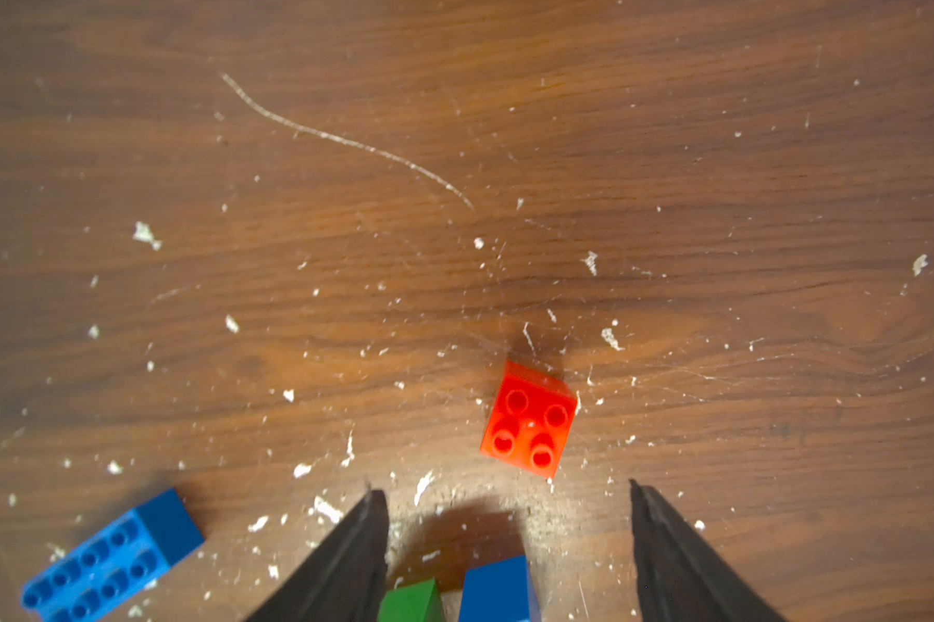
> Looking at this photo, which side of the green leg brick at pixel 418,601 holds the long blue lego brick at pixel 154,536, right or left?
Left
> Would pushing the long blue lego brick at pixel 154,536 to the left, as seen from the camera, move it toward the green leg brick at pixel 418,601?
No
